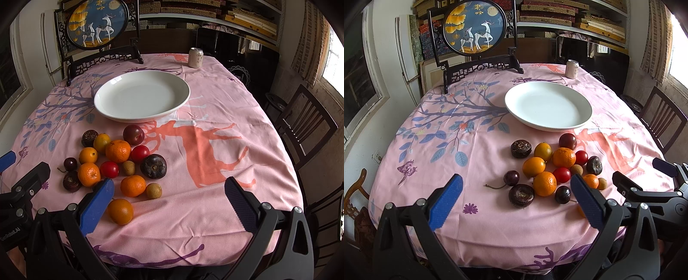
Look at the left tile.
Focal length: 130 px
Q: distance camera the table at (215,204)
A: approximately 175 millimetres
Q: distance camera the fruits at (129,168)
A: approximately 196 millimetres
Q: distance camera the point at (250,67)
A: approximately 1611 millimetres
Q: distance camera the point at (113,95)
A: approximately 345 millimetres
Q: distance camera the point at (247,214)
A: approximately 64 millimetres
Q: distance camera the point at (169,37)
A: approximately 961 millimetres
